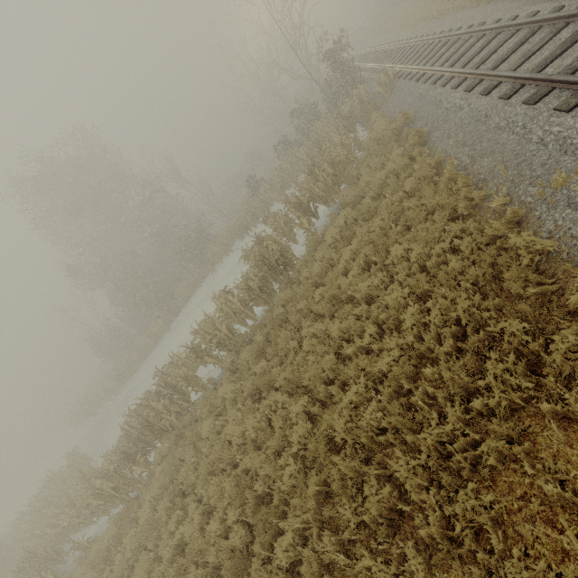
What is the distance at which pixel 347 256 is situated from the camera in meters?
8.90

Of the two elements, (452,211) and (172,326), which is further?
(172,326)

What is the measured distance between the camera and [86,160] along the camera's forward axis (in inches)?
1124

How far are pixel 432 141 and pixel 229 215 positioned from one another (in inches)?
1033

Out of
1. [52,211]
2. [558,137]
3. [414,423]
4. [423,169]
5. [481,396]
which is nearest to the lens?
[481,396]

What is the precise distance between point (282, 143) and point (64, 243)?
24.9m

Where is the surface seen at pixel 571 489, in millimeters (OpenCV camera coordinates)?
(3120, 2212, 3195)

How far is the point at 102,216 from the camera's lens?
1059 inches

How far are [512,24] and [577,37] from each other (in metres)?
3.33

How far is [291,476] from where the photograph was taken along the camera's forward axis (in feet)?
20.6

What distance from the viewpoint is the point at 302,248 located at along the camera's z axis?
13758 mm

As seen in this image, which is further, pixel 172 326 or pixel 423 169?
pixel 172 326

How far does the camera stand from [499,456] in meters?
3.75

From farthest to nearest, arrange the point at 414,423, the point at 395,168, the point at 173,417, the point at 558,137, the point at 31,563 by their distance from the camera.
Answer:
1. the point at 31,563
2. the point at 173,417
3. the point at 395,168
4. the point at 558,137
5. the point at 414,423

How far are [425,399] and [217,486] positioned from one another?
6.07 metres

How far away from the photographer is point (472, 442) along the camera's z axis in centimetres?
407

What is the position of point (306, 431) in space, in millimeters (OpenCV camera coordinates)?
(400, 3230, 6562)

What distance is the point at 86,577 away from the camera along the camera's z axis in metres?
9.91

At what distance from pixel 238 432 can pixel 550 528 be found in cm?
680

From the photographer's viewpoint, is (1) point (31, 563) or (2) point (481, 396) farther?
(1) point (31, 563)

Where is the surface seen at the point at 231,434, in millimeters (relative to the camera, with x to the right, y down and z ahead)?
(-1708, 4345, 8609)
